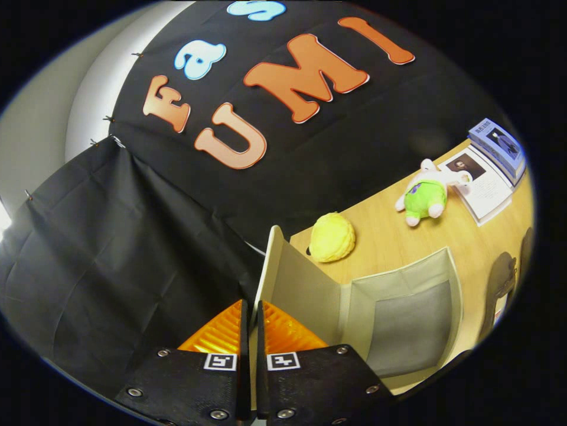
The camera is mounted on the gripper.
Please tell me the depth of the storage box near (400, 319) as seen from the camera.
1: 7.3 inches 2: 18.5 inches 3: 29.4 inches 4: 11.6 inches
4
How far is the spot at (393, 108) to the storage box near (400, 319)?
1: 9.6 inches 2: 27.7 inches 3: 5.7 inches 4: 16.3 inches
2
I want to know how far the spot at (224, 226) is from the camera.
1: 9.8 inches 2: 20.2 inches 3: 85.0 inches 4: 41.4 inches
4
